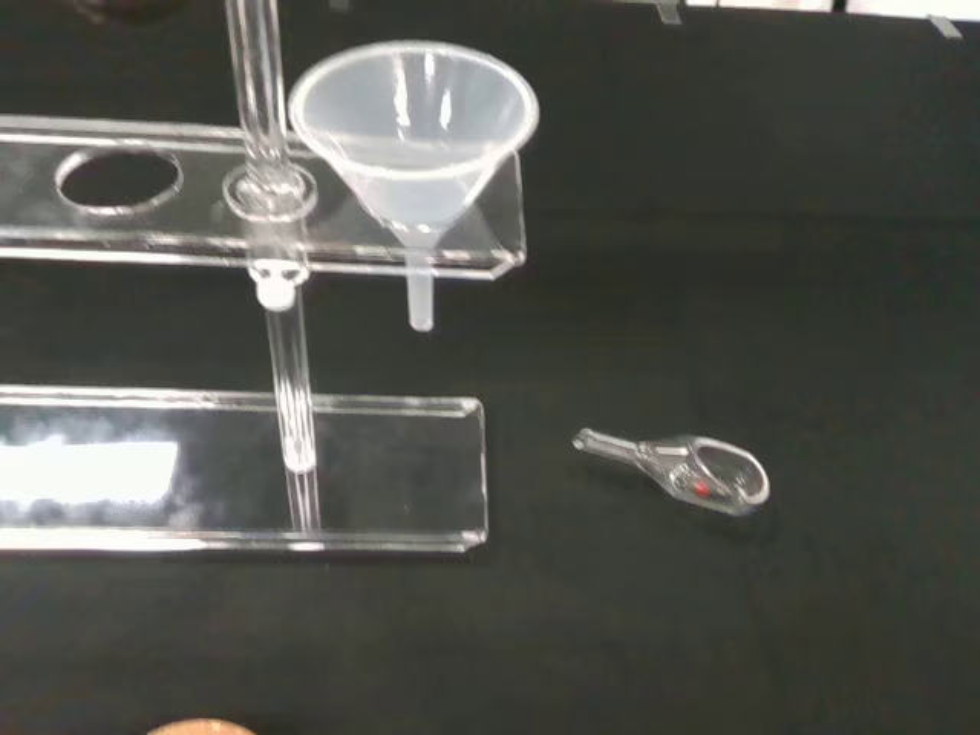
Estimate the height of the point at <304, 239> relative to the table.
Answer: 7.3in
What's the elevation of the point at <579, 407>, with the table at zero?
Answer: 0.0in
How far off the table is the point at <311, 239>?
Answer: 7.3in
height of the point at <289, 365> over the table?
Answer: 3.5in
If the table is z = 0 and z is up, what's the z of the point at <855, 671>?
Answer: 0.0in
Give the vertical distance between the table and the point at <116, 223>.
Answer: 7.3in
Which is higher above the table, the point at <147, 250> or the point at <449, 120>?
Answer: The point at <449, 120>
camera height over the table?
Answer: 16.3in
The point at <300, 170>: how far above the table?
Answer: 7.3in
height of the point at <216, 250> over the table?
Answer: 7.2in
